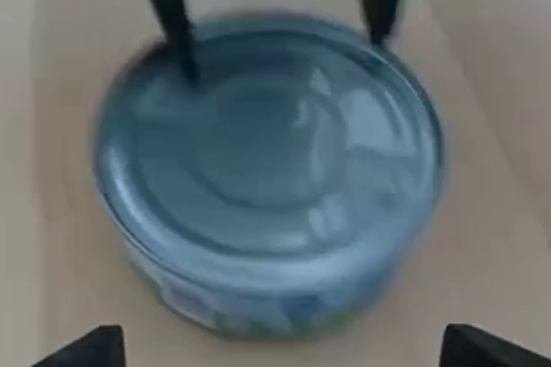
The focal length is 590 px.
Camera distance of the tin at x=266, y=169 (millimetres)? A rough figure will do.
Maybe 154 mm.
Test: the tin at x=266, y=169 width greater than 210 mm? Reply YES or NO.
NO
